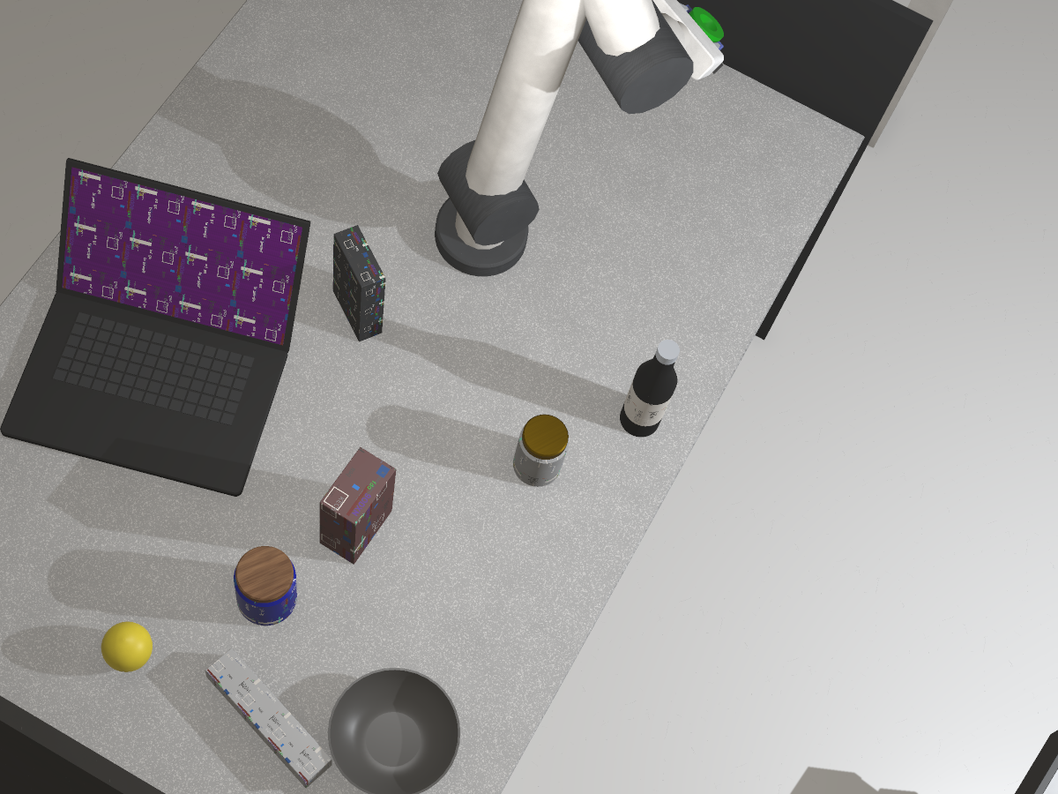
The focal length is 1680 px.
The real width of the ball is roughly 0.2 feet.
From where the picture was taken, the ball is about 7.2 feet away.
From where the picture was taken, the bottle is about 7.7 feet away.
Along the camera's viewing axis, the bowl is 7.4 feet out.
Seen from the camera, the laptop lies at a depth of 8.0 feet.
